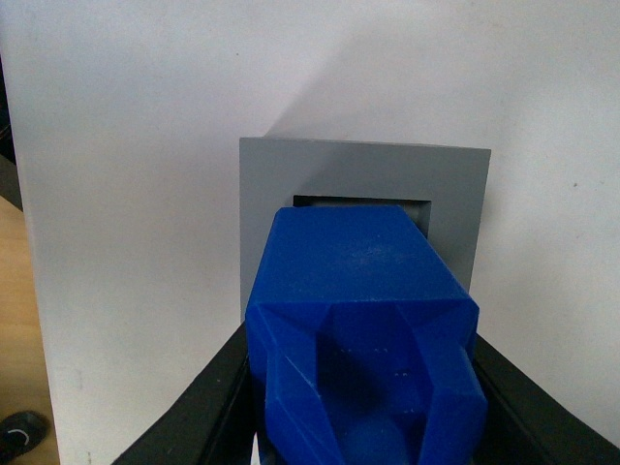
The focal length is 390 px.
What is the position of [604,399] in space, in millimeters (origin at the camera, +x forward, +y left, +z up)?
(265, -204, -113)

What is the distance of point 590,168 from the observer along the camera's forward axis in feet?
0.737

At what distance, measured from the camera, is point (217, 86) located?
20.5cm

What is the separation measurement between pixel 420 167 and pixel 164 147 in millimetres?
144

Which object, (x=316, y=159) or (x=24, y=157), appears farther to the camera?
(x=24, y=157)

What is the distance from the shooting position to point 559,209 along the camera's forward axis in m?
0.230

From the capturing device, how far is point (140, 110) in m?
0.207

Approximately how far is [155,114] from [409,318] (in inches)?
7.39

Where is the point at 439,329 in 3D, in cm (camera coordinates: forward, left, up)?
(7.1, -2.4, -1.7)

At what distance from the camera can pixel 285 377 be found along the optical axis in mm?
64

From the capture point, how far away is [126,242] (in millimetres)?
223

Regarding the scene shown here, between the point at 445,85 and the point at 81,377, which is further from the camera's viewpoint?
the point at 81,377

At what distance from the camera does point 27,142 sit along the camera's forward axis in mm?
208

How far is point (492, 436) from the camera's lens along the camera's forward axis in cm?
7.1

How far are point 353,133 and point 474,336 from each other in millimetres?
160

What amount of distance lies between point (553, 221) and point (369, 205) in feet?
0.501

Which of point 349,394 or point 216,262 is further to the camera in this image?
point 216,262

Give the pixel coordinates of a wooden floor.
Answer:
(19,321)
